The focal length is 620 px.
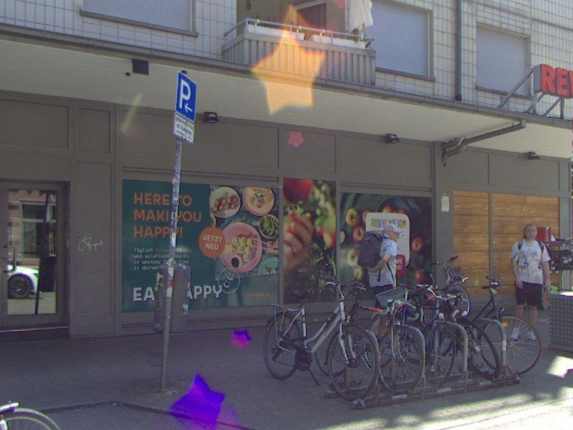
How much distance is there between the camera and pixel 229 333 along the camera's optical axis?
9381 millimetres

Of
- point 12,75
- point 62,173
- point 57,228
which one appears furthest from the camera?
point 57,228

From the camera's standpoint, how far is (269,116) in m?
10.6

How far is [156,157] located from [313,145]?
3.02m

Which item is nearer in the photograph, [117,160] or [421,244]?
[117,160]

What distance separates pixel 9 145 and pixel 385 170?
6776 mm

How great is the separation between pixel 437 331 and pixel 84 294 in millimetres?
5093

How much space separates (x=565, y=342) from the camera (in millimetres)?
9038

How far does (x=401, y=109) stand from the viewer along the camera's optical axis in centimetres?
1038

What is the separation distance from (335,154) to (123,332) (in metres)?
4.91

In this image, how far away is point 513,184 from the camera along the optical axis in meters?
14.1

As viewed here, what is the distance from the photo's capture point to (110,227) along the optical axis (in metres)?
9.18

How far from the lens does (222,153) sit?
10.2 metres

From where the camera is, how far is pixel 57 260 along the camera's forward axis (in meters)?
11.0

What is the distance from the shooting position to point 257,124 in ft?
34.7

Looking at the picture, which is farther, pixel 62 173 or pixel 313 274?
pixel 313 274

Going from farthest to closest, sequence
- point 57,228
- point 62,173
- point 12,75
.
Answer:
1. point 57,228
2. point 62,173
3. point 12,75

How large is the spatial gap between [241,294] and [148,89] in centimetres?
356

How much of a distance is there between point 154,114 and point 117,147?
31.5 inches

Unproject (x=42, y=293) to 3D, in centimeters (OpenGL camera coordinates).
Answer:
(-498, -152, -1230)

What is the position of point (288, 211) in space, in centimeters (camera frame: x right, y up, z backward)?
(2, 5, -1081)

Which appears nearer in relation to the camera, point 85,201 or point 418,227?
point 85,201

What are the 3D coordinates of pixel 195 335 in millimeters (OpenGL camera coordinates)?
(-1337, -1706, -8934)
